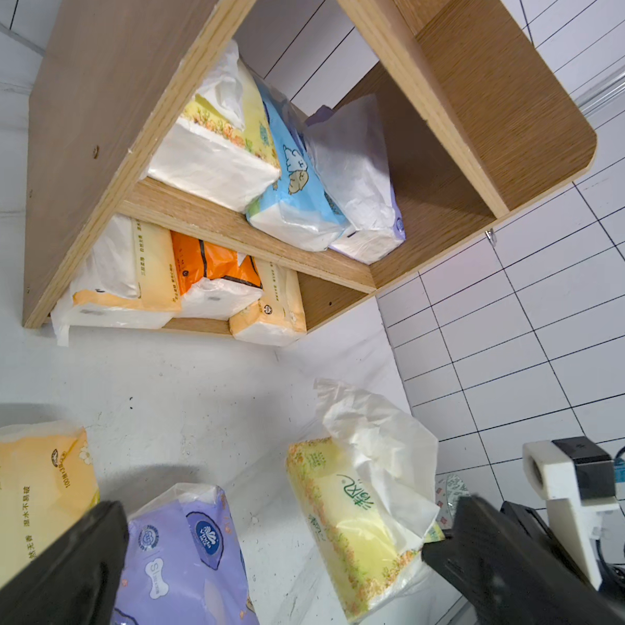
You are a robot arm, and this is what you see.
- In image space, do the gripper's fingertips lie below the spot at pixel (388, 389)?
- yes
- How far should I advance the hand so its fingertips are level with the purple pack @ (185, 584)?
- approximately 3.1 in
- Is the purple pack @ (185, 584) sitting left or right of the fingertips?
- left
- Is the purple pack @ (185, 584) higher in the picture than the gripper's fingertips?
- no
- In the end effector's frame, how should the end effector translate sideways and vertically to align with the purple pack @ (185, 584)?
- left: 2.6 in, down: 7.4 in
